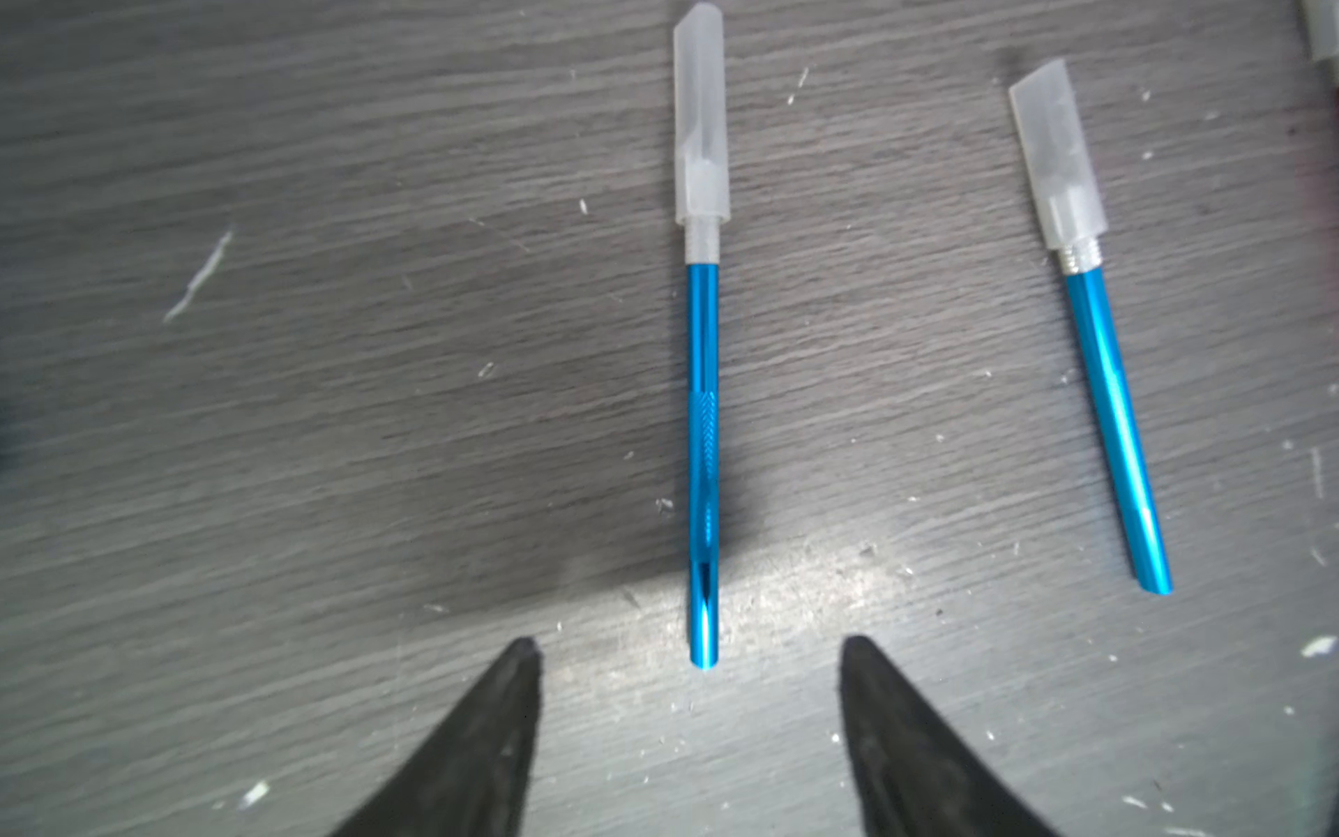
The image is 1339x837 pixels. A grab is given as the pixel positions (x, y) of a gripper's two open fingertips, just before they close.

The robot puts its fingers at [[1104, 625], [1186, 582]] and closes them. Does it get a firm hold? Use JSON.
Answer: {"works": false, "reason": "slips"}

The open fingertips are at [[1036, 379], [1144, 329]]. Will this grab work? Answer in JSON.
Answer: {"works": true}

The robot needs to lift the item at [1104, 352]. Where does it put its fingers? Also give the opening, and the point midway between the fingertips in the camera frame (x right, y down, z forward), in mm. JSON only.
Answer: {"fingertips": [[1045, 374], [1135, 331]], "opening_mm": 29, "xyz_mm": [111, -13, 127]}

